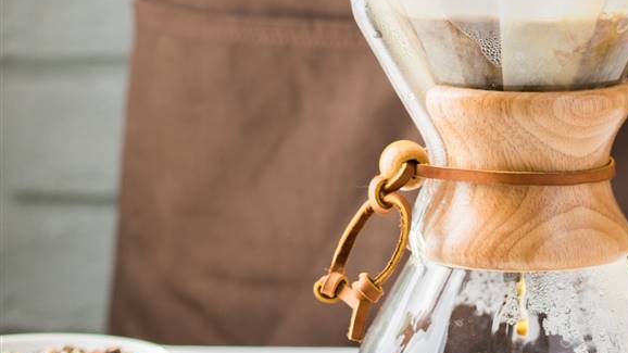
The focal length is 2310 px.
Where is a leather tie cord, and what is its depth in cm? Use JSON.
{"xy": [387, 199], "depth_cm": 93.0}
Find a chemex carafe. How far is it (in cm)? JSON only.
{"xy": [511, 197], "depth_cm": 89.8}
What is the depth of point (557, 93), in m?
0.90
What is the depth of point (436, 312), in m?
0.90
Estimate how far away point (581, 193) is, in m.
0.91
